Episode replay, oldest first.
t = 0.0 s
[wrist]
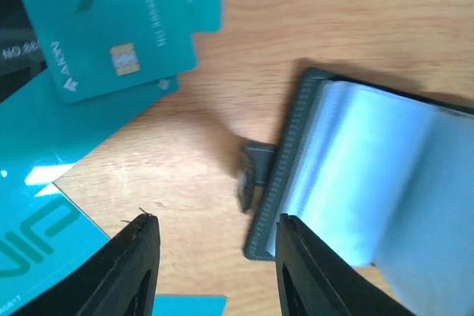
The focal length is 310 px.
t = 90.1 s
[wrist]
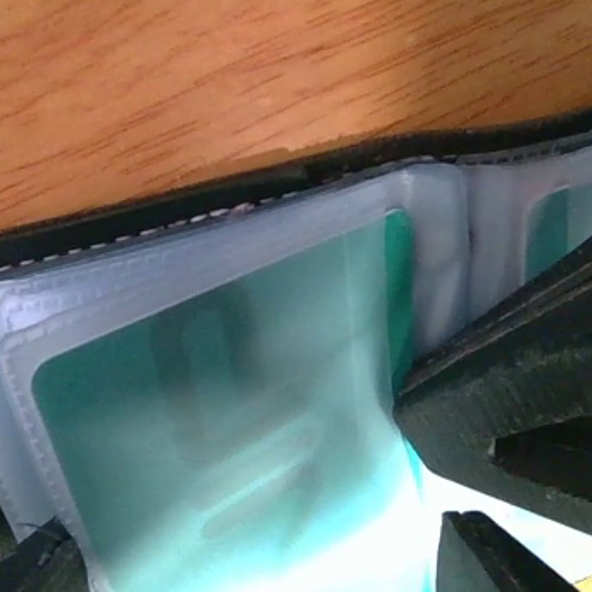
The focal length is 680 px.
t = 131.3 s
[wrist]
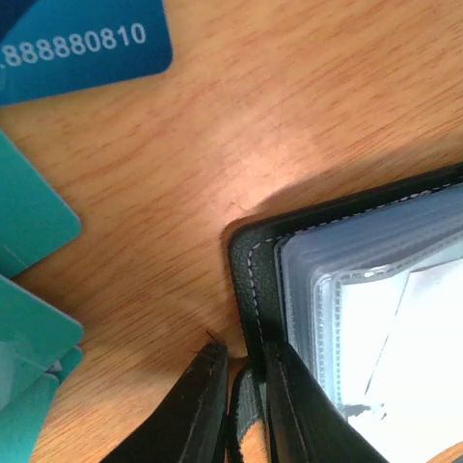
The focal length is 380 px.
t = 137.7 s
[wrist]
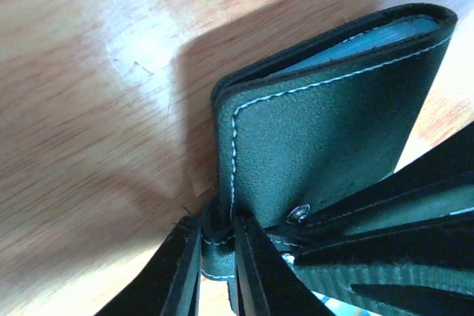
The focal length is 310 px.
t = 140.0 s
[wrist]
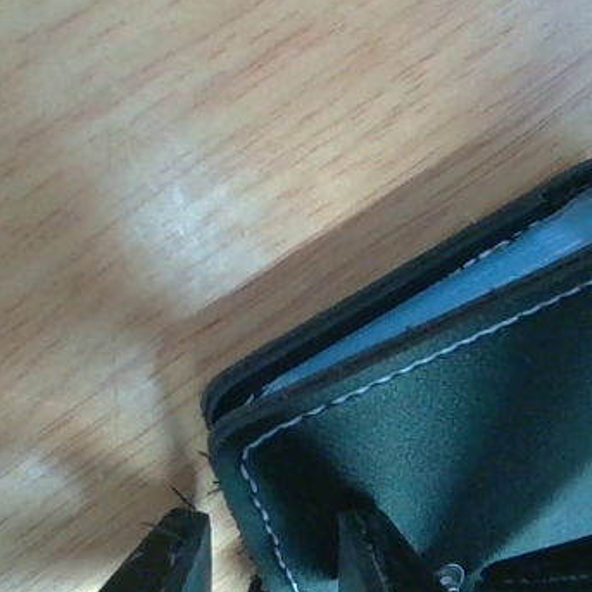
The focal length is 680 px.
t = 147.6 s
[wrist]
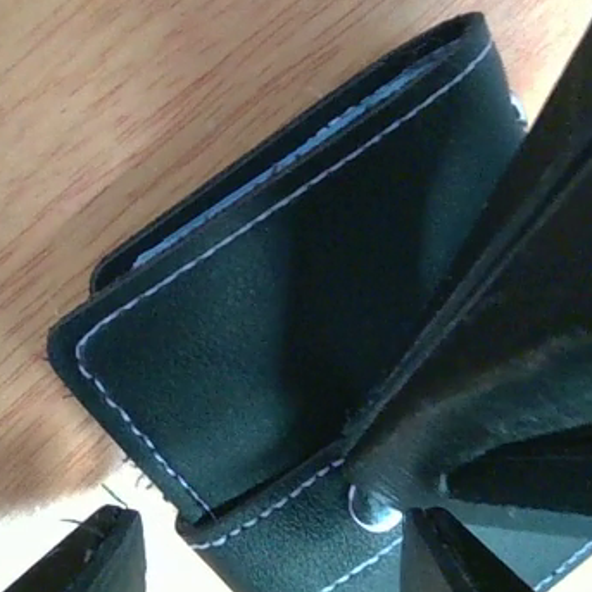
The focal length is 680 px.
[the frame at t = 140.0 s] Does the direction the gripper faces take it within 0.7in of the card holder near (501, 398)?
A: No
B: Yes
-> A
